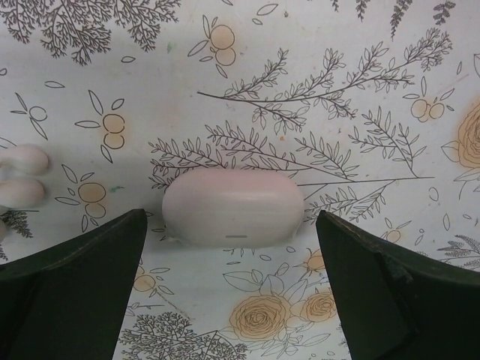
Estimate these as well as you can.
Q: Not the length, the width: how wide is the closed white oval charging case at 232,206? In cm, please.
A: 3.7 cm
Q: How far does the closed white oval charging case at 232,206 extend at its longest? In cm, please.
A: 6.6 cm
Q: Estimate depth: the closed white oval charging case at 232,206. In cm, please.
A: 13.0 cm
